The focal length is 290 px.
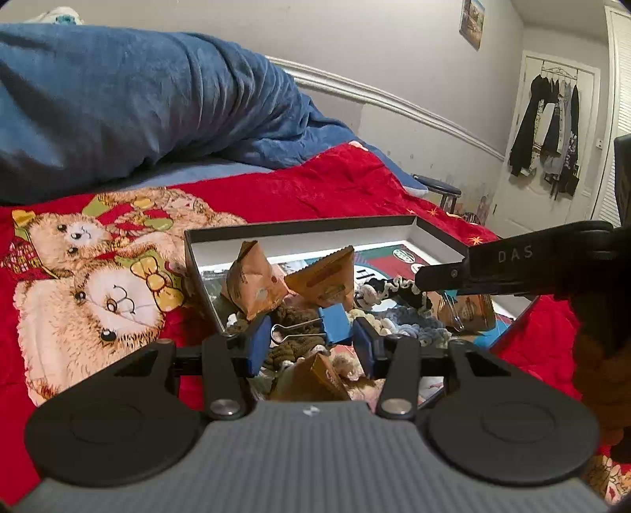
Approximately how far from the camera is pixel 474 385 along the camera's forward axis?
62mm

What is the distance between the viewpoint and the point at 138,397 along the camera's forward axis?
0.183ft

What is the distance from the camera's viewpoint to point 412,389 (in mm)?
67

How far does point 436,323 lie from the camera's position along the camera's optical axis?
22.1 cm

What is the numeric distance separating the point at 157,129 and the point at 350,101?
1.075 m

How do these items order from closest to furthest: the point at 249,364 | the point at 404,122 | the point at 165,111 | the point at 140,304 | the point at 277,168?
the point at 249,364, the point at 140,304, the point at 165,111, the point at 277,168, the point at 404,122

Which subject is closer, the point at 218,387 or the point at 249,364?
the point at 218,387

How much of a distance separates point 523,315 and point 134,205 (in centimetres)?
47.7

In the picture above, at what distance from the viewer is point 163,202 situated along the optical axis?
36.9cm

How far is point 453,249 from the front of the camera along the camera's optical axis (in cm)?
36.7

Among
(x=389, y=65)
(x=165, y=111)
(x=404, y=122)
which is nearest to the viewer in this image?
(x=165, y=111)

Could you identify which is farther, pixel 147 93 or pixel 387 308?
pixel 147 93

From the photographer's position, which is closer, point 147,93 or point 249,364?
point 249,364

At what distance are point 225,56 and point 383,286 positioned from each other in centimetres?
53.0

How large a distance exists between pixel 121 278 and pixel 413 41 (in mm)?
1766

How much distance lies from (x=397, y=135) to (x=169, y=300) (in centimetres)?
159.3

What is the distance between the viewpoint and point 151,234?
290 millimetres

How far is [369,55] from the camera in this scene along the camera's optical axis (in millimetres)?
1192

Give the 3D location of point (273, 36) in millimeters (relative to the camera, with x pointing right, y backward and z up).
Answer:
(-154, -927, 850)

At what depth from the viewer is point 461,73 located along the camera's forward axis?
5.242ft

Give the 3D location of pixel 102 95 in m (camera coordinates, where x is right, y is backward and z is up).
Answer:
(-0.302, -0.297, 0.225)

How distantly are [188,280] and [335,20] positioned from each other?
4.358 ft

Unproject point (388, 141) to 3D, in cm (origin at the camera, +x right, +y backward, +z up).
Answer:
(41.7, -150.6, 60.6)
